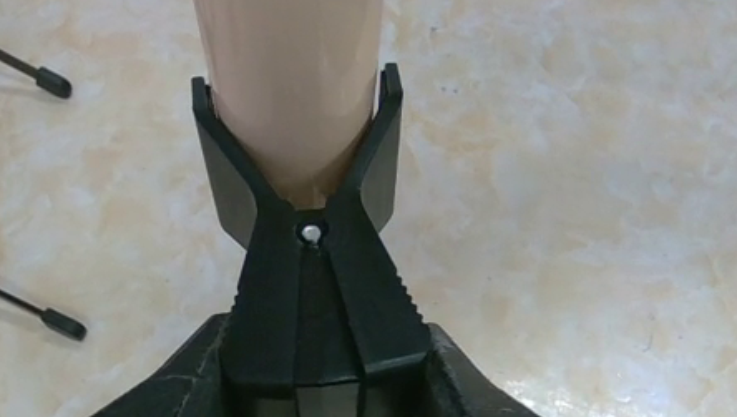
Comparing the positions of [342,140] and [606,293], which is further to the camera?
[606,293]

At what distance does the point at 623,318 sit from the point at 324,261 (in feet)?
0.889

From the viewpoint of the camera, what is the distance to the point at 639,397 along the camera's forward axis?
34.1 centimetres

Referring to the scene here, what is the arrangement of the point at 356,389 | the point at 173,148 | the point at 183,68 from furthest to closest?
the point at 183,68 > the point at 173,148 > the point at 356,389

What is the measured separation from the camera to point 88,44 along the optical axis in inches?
18.65

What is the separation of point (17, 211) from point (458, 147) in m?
0.258

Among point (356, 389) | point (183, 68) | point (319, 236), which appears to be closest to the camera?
point (356, 389)

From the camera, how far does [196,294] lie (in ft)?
1.226

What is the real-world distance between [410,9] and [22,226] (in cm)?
27.8

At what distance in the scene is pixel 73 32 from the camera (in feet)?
1.573

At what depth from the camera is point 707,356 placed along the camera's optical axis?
0.352 metres

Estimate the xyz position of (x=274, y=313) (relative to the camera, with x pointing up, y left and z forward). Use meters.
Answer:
(-0.018, 0.017, 0.124)

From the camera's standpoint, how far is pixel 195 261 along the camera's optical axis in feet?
1.261

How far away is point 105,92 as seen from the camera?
45.1 cm

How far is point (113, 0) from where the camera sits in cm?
49.4

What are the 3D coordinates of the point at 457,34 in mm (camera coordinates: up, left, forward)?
(110, -55, 467)

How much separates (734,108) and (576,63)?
3.64 inches

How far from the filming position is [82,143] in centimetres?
42.9

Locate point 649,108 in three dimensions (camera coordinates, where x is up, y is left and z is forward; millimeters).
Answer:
(58, -163, 432)

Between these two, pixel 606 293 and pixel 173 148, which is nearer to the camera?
pixel 606 293

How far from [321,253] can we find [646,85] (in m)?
0.363

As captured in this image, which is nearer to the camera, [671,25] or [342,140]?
[342,140]

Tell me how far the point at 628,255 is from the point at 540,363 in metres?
0.079
